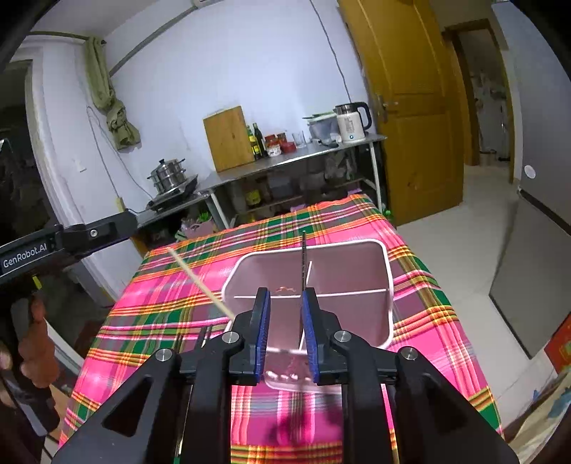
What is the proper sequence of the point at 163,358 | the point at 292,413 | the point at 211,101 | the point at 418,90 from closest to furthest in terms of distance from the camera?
the point at 163,358, the point at 292,413, the point at 418,90, the point at 211,101

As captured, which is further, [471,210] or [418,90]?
[471,210]

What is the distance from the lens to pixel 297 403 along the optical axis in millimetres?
202

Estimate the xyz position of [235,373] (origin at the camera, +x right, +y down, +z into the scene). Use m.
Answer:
(-0.016, 0.045, 0.063)

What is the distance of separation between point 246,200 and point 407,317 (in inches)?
58.02

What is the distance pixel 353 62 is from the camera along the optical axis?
1211 mm

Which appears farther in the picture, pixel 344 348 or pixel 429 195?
pixel 429 195

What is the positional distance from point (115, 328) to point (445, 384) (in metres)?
0.616

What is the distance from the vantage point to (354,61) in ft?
3.964

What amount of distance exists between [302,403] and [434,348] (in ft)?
0.546

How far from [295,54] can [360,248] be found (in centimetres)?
168.2

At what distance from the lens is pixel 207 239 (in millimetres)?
641

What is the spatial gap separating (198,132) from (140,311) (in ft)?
4.756

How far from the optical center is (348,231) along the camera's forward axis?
459 mm

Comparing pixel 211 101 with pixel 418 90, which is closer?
pixel 418 90

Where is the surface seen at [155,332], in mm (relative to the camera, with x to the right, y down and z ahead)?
(-258, 187, 360)

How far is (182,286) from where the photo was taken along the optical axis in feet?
1.520

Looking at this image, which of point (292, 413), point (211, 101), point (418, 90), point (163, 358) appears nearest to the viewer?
point (163, 358)

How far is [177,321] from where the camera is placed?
1.215 feet

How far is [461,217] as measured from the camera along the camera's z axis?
1.367 meters

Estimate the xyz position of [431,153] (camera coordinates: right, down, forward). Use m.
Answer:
(1.089, -0.635, 1.257)

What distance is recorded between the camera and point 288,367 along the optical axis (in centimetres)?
18.0

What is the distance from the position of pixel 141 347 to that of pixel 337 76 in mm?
1850
